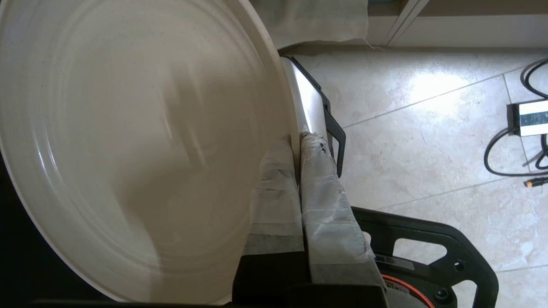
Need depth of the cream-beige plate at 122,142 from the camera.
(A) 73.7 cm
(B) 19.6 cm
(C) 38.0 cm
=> (B) 19.6 cm
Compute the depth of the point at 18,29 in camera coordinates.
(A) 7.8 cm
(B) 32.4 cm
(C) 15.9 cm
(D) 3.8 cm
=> (C) 15.9 cm
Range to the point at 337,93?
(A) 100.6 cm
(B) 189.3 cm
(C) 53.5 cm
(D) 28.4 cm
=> (A) 100.6 cm
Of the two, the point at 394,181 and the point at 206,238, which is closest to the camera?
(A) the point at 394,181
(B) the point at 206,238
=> (B) the point at 206,238
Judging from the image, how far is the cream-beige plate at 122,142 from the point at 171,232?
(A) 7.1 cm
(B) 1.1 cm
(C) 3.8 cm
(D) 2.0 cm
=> (A) 7.1 cm
